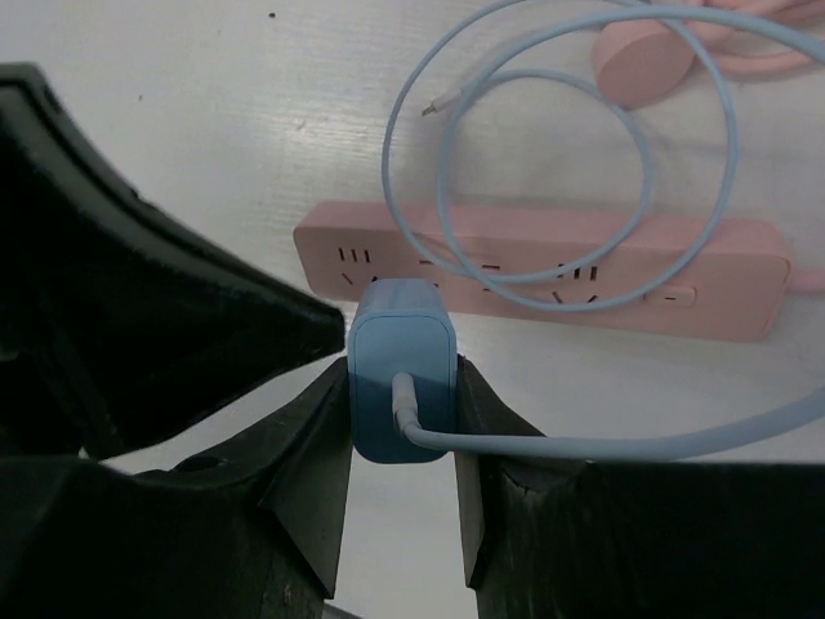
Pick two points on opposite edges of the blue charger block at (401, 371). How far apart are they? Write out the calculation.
Physical span ≈ 2.7 cm
Edge pixels: (348, 371), (455, 371)
Apparent span = 455 - 348 = 107 px
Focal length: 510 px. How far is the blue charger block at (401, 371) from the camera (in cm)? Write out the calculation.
Distance = focal length · physical span / apparent span = 510 · 2.7 / 107 = 12.9 cm
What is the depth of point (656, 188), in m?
0.223
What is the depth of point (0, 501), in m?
0.032
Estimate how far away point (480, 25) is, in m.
0.234
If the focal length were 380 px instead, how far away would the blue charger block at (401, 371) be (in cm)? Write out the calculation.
Distance = focal length · physical span / apparent span = 380 · 2.7 / 107 = 9.6 cm
